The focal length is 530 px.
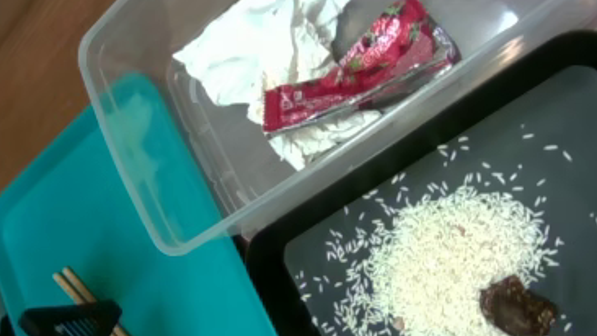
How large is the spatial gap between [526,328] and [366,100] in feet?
0.573

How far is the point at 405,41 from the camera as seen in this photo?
0.364 metres

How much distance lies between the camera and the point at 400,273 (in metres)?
0.373

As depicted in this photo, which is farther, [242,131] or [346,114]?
[242,131]

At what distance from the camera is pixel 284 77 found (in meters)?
0.385

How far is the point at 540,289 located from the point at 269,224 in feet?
0.628

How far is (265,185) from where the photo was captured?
42.8 centimetres

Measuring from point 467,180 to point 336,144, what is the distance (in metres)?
0.090

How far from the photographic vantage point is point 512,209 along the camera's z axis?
0.342 meters

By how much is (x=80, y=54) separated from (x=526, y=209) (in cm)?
32.5

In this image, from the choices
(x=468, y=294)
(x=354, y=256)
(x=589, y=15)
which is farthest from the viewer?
(x=354, y=256)

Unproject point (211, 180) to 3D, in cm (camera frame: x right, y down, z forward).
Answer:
(-7.5, 1.1, 44.9)

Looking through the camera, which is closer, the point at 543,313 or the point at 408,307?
the point at 543,313

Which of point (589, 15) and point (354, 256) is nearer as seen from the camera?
point (589, 15)

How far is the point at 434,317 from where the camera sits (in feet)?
1.180

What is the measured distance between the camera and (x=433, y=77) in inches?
14.14

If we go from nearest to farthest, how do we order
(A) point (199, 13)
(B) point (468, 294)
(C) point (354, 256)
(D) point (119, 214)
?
1. (B) point (468, 294)
2. (C) point (354, 256)
3. (A) point (199, 13)
4. (D) point (119, 214)

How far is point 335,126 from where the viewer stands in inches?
14.56

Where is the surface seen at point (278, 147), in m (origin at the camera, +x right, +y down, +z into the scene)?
(-0.016, -0.015, 0.406)

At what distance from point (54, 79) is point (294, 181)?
36.6 centimetres

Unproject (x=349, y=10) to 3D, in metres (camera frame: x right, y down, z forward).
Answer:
(0.037, -0.115, 0.401)

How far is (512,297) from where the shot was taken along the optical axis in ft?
1.104

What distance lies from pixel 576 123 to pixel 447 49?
0.089 m
